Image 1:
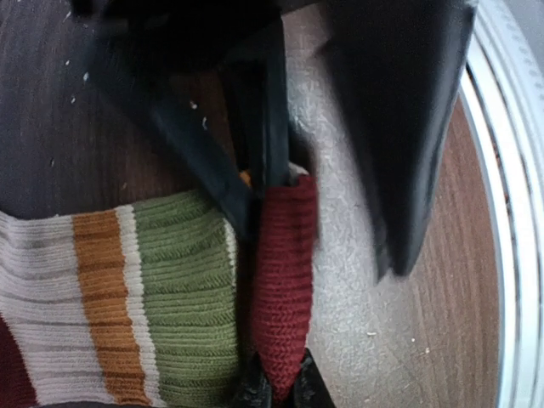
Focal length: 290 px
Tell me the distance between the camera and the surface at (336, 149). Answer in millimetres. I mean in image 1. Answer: 110 millimetres.
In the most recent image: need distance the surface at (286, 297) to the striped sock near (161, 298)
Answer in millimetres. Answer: 44 millimetres.
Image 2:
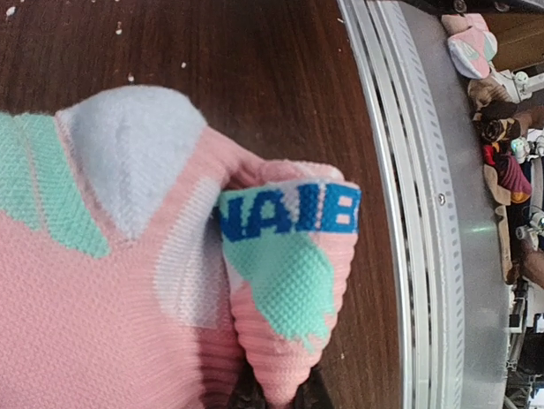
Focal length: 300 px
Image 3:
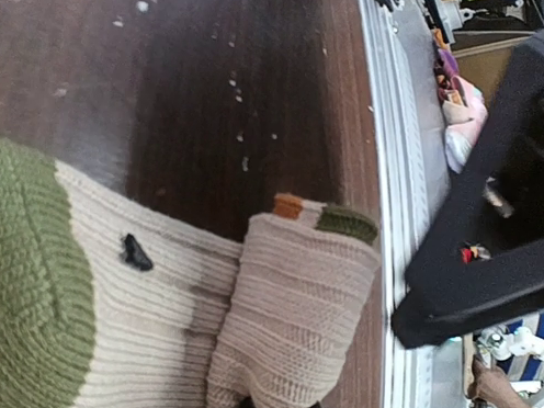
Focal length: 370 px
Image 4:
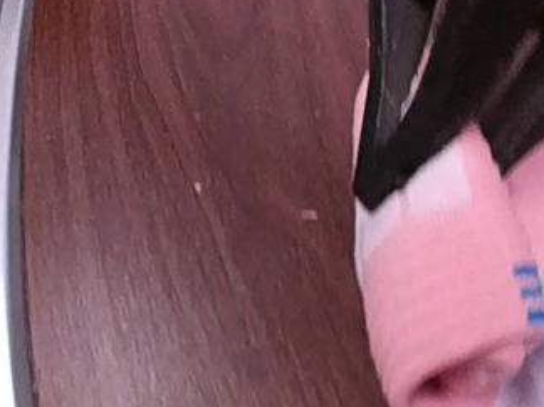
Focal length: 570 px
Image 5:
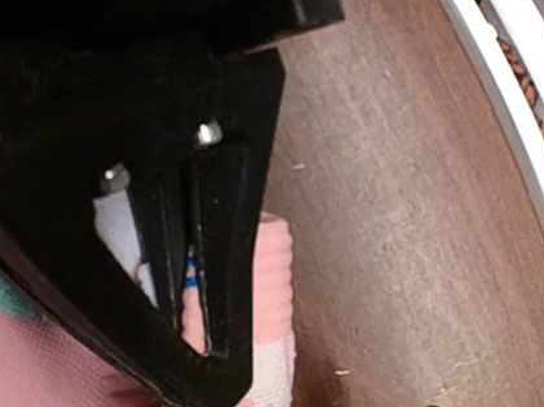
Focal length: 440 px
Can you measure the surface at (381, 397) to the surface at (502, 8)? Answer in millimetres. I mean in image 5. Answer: 153 millimetres.
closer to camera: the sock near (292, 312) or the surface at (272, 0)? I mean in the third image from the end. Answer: The sock near (292, 312).
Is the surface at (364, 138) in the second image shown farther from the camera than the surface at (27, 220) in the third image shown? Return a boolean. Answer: True
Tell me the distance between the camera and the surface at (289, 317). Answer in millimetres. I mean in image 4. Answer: 142 millimetres.
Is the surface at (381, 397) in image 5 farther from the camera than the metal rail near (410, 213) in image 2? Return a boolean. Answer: False
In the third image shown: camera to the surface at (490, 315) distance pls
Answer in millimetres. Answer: 120 millimetres.
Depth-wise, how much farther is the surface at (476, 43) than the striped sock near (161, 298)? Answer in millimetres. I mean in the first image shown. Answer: 52 millimetres.
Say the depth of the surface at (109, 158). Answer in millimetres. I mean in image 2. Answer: 62 millimetres.
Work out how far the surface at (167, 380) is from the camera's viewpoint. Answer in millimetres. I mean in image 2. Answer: 67 millimetres.
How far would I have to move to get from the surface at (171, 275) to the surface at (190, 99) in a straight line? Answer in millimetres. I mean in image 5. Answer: 47 millimetres.
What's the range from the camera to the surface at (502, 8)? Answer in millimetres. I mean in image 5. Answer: 148 millimetres.
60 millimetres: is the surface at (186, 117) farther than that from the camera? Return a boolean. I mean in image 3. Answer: True
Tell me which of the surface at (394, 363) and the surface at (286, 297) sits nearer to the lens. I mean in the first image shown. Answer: The surface at (286, 297).
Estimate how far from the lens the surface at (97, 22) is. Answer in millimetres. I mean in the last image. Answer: 46 millimetres.
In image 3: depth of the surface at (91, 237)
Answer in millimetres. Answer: 69 millimetres.
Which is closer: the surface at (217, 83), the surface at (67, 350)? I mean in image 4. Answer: The surface at (67, 350).
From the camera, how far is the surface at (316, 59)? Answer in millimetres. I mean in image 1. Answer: 114 millimetres.
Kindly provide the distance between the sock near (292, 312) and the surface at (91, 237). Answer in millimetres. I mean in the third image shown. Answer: 48 millimetres.
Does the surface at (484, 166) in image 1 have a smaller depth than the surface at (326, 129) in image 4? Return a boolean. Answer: True
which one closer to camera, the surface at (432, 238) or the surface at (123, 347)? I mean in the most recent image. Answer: The surface at (123, 347).
